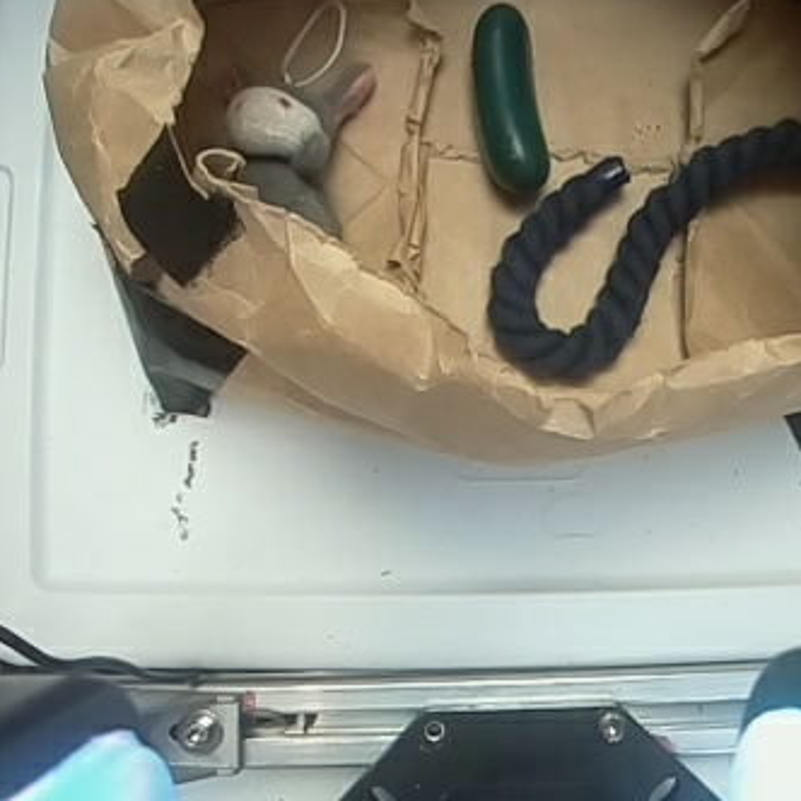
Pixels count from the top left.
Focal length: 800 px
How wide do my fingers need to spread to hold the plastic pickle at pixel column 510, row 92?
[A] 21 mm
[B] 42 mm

[A]

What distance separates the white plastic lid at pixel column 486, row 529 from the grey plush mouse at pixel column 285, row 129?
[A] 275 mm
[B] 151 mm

[B]

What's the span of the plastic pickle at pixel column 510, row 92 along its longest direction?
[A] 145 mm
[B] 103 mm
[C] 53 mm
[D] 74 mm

[D]

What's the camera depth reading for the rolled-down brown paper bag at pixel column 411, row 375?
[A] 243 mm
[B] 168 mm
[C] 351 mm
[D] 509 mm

[B]

